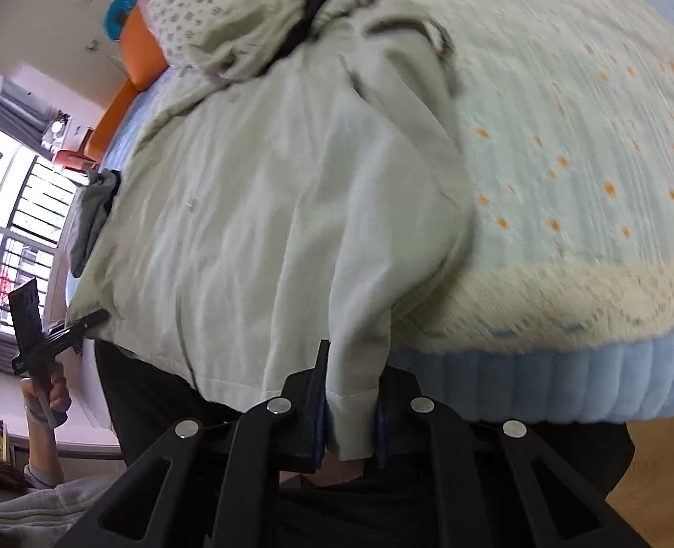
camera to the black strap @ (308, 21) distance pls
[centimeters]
25.8
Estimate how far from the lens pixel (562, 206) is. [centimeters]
11.0
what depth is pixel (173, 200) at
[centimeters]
30.9
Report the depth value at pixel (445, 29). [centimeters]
17.3
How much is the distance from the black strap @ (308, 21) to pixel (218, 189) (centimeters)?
22.9
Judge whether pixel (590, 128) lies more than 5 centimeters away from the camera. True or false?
True.
